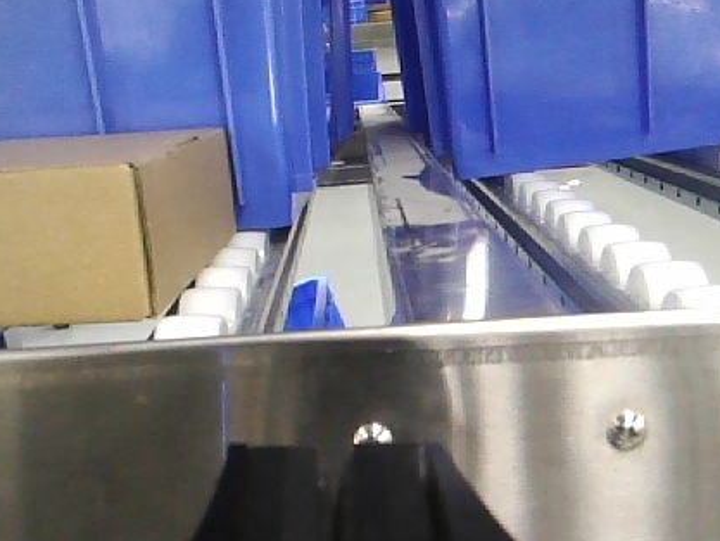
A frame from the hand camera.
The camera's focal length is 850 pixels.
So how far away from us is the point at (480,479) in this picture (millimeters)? The camera is 201 millimeters from the point at (480,479).
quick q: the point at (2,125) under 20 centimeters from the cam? no
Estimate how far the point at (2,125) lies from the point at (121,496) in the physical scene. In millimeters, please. 291 millimeters
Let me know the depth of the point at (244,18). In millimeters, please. 408 millimeters.
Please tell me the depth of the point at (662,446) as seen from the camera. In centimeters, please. Its depth is about 19.9 centimeters.
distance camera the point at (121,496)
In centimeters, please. Roughly 20.0 centimeters.
